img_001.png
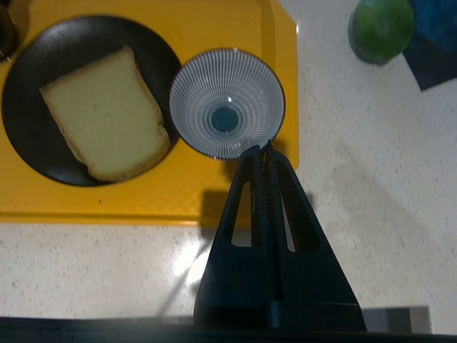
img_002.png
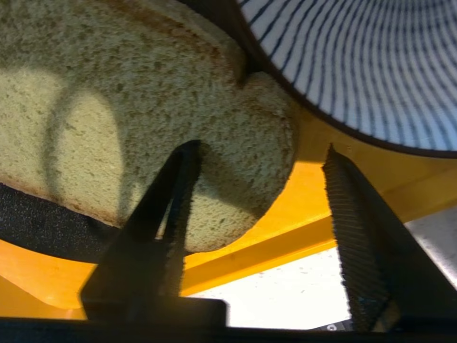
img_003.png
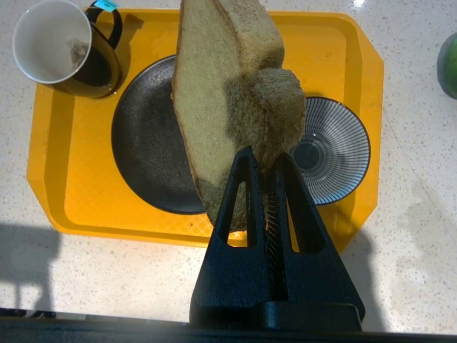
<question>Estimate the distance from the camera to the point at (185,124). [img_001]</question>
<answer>31.4 centimetres</answer>
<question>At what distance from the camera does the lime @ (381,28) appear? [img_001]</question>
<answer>34.4 centimetres</answer>
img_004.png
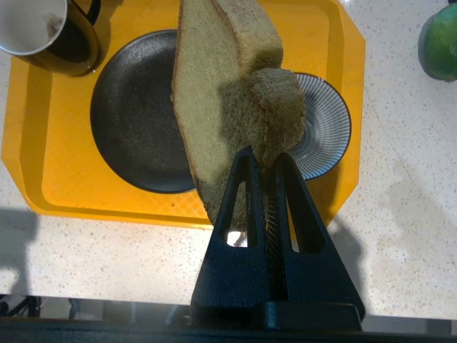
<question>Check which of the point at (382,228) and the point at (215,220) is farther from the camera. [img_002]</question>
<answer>The point at (215,220)</answer>
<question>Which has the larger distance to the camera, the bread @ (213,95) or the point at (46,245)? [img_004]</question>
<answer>The point at (46,245)</answer>
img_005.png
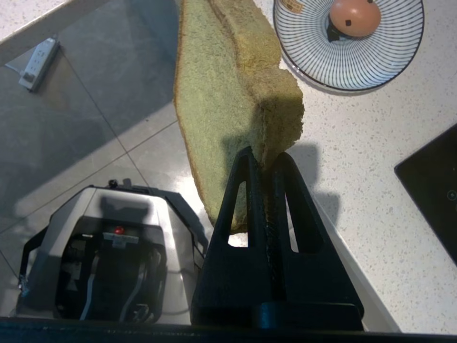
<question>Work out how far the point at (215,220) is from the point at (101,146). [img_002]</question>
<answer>5.7 centimetres</answer>
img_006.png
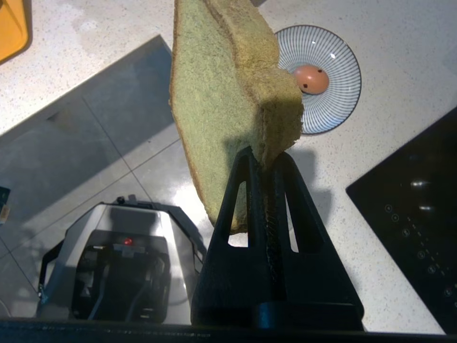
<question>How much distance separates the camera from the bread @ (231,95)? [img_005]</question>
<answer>14.2 centimetres</answer>
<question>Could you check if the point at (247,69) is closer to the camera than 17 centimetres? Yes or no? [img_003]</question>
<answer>Yes</answer>
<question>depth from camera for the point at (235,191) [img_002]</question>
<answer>12.6 centimetres</answer>
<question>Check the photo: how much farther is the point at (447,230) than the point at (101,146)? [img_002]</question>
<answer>4.9 centimetres</answer>
